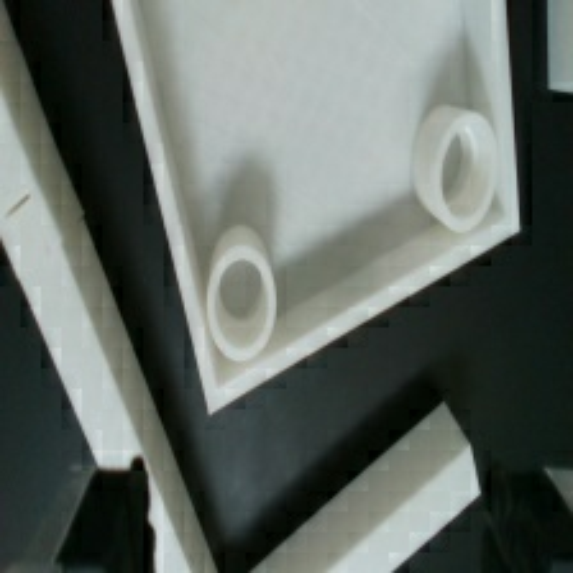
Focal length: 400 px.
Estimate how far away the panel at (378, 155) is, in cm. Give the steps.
Actual span ≈ 16.8 cm
Edges: (162, 207), (513, 124)
Apparent span = √((513 - 162)² + (207 - 124)²) = 361 px
Distance from the camera = focal length × actual span / apparent span = 400 × 16.8 / 361 = 18.6 cm
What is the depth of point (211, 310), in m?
0.19
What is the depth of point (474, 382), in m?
0.25
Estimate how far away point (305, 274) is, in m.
0.22
